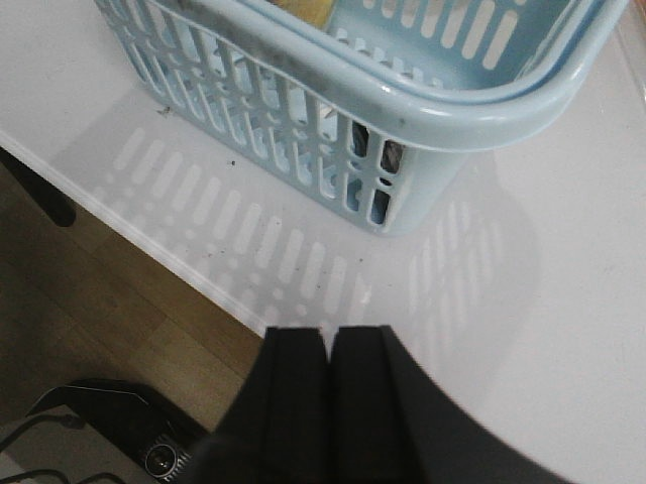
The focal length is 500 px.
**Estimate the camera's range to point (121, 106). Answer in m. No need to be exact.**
Close to 0.41 metres.

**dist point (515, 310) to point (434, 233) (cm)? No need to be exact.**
Roughly 8 centimetres in a straight line.

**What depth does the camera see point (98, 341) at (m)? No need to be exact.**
I'd estimate 1.10 metres.

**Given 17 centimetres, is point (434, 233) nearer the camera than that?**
no

